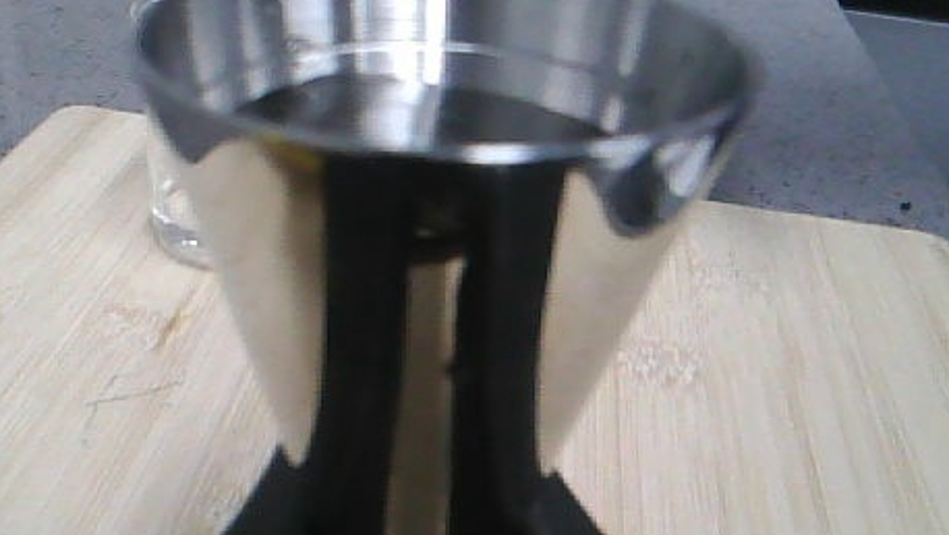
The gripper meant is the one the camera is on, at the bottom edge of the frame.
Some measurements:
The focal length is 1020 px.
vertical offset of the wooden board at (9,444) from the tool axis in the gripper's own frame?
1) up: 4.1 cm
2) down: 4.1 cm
2)
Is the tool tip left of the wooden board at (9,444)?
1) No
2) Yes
1)
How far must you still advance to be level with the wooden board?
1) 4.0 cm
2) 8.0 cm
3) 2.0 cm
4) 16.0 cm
2)
